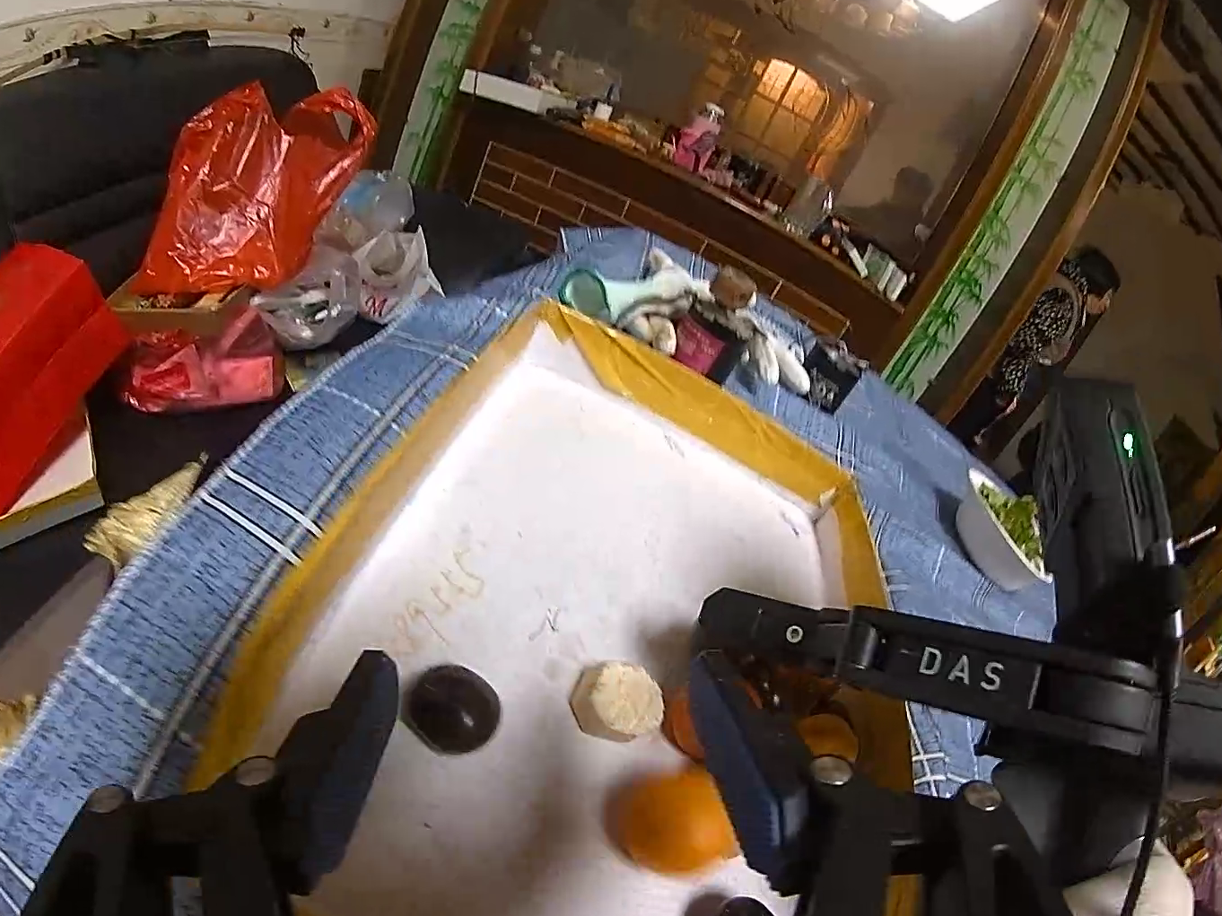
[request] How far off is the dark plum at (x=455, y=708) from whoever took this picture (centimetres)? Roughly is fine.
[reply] It's 15 centimetres away.
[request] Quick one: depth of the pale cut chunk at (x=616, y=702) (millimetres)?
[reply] Estimated at 175 millimetres.
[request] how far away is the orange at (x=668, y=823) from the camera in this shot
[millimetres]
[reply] About 139 millimetres from the camera.
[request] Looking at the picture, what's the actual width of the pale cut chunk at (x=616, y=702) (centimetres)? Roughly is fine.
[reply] 3 centimetres
